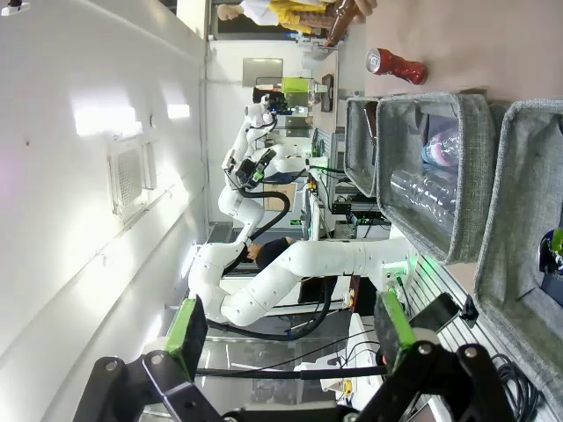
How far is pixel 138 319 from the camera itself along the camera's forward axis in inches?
114.51

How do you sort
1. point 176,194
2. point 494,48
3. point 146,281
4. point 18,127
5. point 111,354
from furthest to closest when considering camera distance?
point 176,194 > point 146,281 > point 111,354 > point 18,127 > point 494,48

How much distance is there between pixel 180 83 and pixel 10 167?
3.624 meters

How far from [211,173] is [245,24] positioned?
3.002 m

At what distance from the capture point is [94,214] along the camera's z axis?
7.512ft

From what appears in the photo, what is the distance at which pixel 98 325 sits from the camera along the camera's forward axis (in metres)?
2.175

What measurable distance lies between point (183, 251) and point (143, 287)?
1394 millimetres

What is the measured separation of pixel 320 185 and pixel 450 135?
203.9 cm

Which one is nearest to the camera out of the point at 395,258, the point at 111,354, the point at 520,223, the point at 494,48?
the point at 520,223

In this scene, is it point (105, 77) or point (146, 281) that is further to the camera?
point (146, 281)

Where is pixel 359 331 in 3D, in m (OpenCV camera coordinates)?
(0.299, 0.439, 1.144)

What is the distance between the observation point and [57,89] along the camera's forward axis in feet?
5.635

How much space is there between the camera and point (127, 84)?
279.7 centimetres

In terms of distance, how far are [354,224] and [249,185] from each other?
165.7cm

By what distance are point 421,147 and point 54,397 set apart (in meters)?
2.389

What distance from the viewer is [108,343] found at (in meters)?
2.283

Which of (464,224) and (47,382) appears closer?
(464,224)

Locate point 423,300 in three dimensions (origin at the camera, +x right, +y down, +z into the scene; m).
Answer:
(0.402, 0.234, 0.819)

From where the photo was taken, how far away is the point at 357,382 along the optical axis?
1.062 m

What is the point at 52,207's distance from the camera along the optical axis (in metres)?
1.752

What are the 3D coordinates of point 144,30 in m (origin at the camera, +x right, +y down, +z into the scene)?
(-1.624, -2.225, 3.054)

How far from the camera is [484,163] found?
318 millimetres

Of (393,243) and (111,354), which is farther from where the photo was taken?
(111,354)
